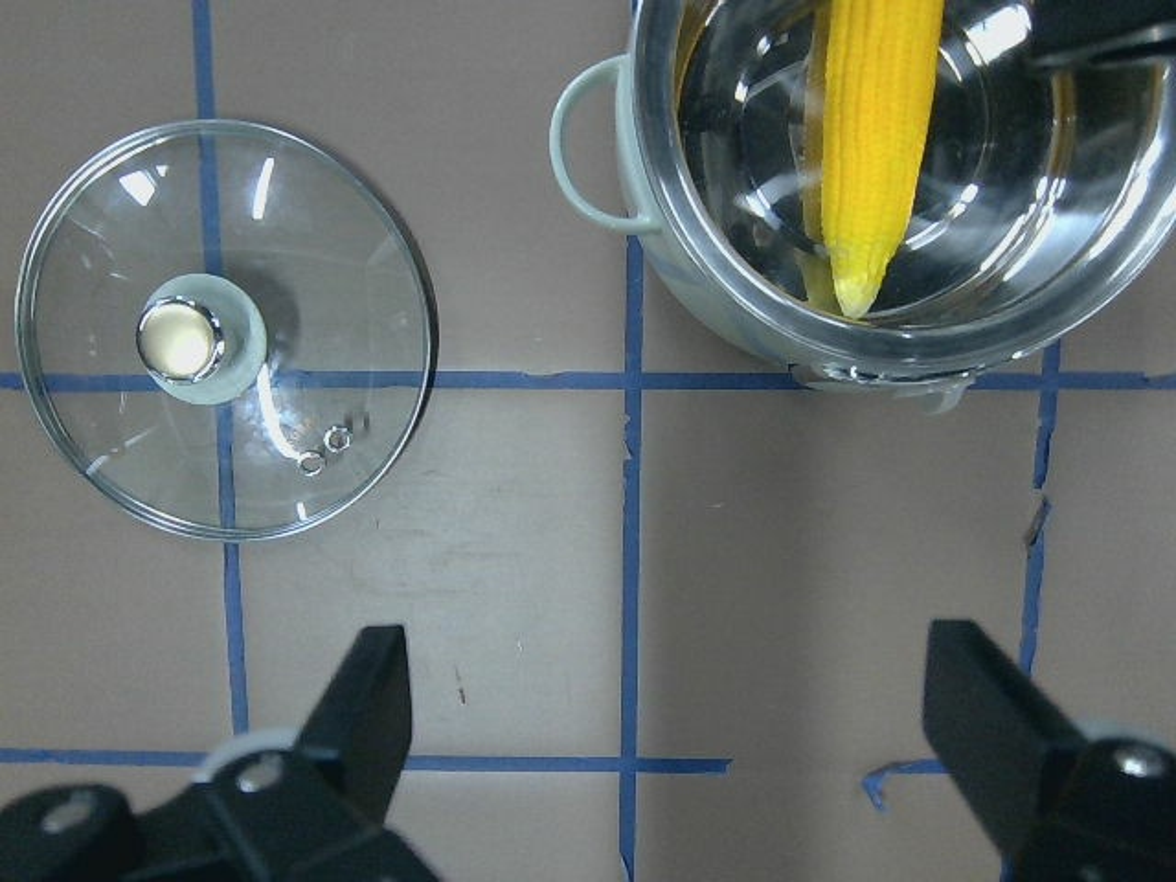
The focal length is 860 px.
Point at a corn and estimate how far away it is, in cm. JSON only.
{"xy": [884, 41], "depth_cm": 38.0}
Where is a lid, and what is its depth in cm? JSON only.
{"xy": [226, 302], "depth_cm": 44.3}
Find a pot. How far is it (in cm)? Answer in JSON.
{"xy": [1048, 179], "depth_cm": 40.5}
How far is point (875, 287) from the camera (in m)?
0.40
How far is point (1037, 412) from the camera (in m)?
0.49
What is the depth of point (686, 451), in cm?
48.0
